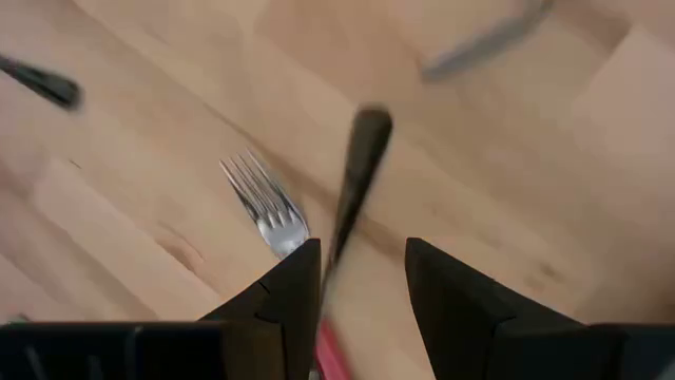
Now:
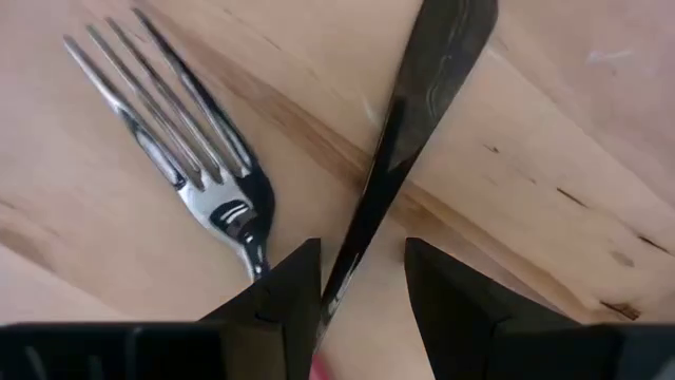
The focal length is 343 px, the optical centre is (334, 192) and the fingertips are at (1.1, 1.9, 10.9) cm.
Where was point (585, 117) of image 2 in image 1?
[487, 189]
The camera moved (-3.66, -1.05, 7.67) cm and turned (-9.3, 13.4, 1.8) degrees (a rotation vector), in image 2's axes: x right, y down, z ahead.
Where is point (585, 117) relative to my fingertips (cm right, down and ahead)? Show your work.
Same point in image 1: (487, 189)
Lens distortion: small
Without the rotation = (487, 189) rotated by (9.3, -13.4, -1.8) degrees = (399, 131)
Disparity in x = 399 - 585 = -186 px
Pixels from centre = 399 - 334 = 65 px
Depth = (focal length * move right - pixels from centre * move ahead) / disparity = (343 * (-3.66) - 65 * 7.67) / (-186) = (-1255.38 - 498.55) / (-186) = -1753.93 / (-186) = 9.4 cm
Right of the camera = (x - centre x) * depth / focal length = (585 - 334) * 9.4 / 343 = 6.9 cm
Down from the camera = (y - centre y) * depth / focal length = (117 - 192) * 9.4 / 343 = -2.1 cm
From the fingertips = (right, down, depth) - fingertips = (6.9, -2.1, 9.4) - (1.1, 1.9, 10.9) = (5.8, -4.0, -1.5) cm
Between the fingers? no
